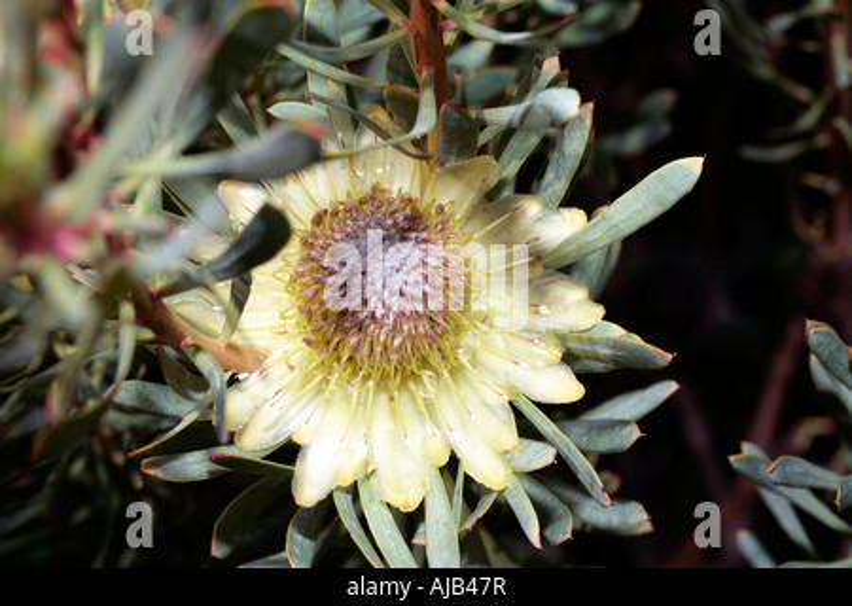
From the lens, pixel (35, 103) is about 12 cm away.
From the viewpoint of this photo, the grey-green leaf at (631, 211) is 16 cm away.
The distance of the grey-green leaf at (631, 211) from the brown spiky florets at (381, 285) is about 4 cm.
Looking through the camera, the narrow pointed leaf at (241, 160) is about 12 cm away.
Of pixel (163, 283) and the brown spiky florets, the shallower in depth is pixel (163, 283).
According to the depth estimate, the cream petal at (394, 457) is 17 cm from the camera.
